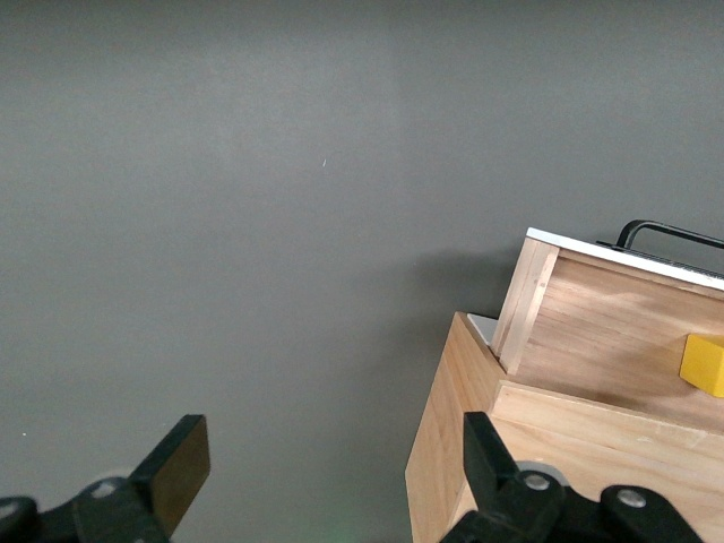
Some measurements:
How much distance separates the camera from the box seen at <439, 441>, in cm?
50.7 cm
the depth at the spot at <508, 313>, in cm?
44.2 cm
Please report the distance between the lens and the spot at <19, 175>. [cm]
54.3 cm
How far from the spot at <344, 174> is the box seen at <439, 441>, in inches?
13.3 in
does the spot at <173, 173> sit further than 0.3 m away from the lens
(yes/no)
yes
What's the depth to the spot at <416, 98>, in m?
0.518 m
